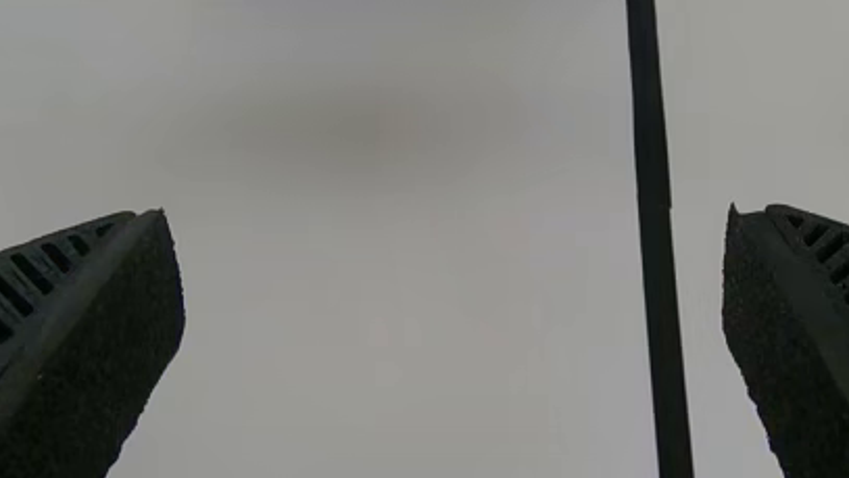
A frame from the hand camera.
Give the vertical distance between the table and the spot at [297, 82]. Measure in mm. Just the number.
0
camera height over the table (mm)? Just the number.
429
